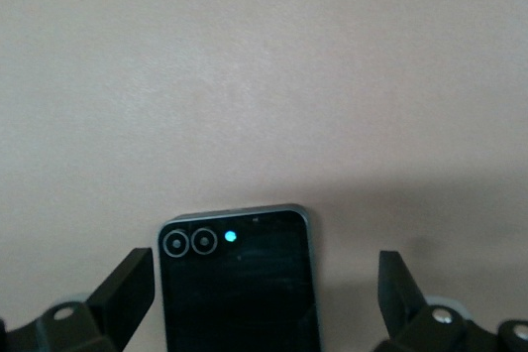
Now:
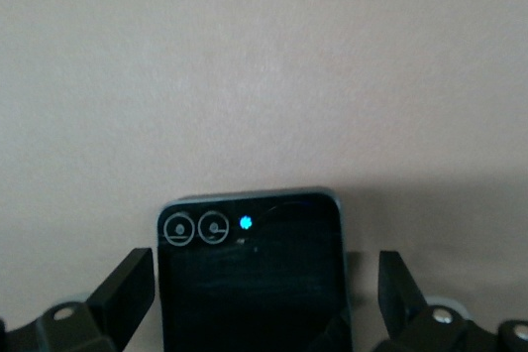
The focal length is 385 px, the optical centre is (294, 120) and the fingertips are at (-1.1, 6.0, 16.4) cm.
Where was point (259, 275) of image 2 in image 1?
[243, 279]
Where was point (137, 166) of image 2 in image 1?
[138, 190]
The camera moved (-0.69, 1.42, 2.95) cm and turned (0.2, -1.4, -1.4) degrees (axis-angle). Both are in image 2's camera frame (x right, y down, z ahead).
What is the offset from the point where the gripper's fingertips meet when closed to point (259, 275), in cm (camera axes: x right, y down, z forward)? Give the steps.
Match in image 1: (243, 279)
Lens distortion: small
Without the rotation = (243, 279) rotated by (-0.2, 1.4, 1.4) degrees = (249, 279)
Disparity in x = 249 − 259 = -10 px
Pixels from centre = 249 − 294 = -45 px
Depth = (focal length × move right − pixels from centre × move ahead) ÷ disparity = (385 × (-0.69) − (-45) × 2.95) ÷ (-10) = (-265.65 − (-132.75)) ÷ (-10) = -132.9 ÷ (-10) = 13.3 cm
Right of the camera = (x − centre x) × depth ÷ focal length = (259 − 294) × 13.3 ÷ 385 = -1.2 cm
Down from the camera = (y − centre y) × depth ÷ focal length = (275 − 120) × 13.3 ÷ 385 = 5.4 cm
From the fingertips = (right, down, depth) − fingertips = (-1.2, 5.4, 13.3) − (-1.1, 6.0, 16.4) = (-0.1, -0.6, -3.1) cm
If I closed now, would that point be between the fingertips? maybe
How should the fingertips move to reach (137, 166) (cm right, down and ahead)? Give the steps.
Match in image 1: (138, 190)
Lens distortion: small
Without the rotation = (138, 190) rotated by (-0.2, 1.4, 1.4) degrees = (147, 187)
Disparity in y = 187 − 166 = 21 px
Pixels from centre = 187 − 120 = 67 px
Depth = (focal length × move down − pixels from centre × move ahead) ÷ disparity = (385 × 1.42 − 67 × 2.95) ÷ 21 = (546.7 − 197.65) ÷ 21 = 349.05 ÷ 21 = 16.6 cm
Right of the camera = (x − centre x) × depth ÷ focal length = (137 − 294) × 16.6 ÷ 385 = -6.8 cm
Down from the camera = (y − centre y) × depth ÷ focal length = (166 − 120) × 16.6 ÷ 385 = 2.0 cm
From the fingertips = (right, down, depth) − fingertips = (-6.8, 2.0, 16.6) − (-1.1, 6.0, 16.4) = (-5.7, -4.0, 0.2) cm
If I closed now, would that point be between the fingertips? no
